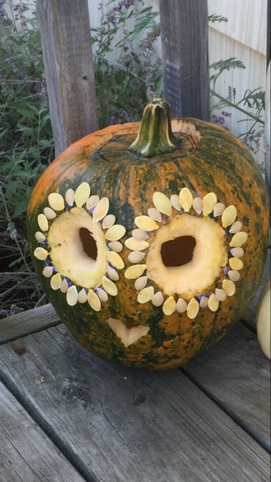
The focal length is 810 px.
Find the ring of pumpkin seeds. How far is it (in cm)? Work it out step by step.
Pixel: (153, 225)
Endpoints: (162, 310), (209, 192)
Size in pixels = √((209 - 162)² + (310 - 192)²) = 127 px
True size ≈ 13.9 cm
Distance from the camera = focal length × true size / size in pixels = 810 × 13.9 / 127 = 88.7 cm
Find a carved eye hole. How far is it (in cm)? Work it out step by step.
Pixel: (178, 251)
Endpoints: (162, 261), (195, 240)
Size in pixels = √((195 - 162)² + (261 - 240)²) = 39 px
True size ≈ 4.7 cm
Distance from the camera = focal length × true size / size in pixels = 810 × 4.7 / 39 = 97.6 cm
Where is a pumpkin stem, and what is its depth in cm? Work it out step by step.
Pixel: (155, 130)
Endpoints: (149, 156), (162, 99)
Size in pixels = √((162 - 149)² + (156 - 99)²) = 58 px
True size ≈ 6.7 cm
Distance from the camera = focal length × true size / size in pixels = 810 × 6.7 / 58 = 93.6 cm
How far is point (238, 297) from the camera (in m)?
0.948
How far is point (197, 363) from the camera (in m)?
1.017
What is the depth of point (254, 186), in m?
0.940
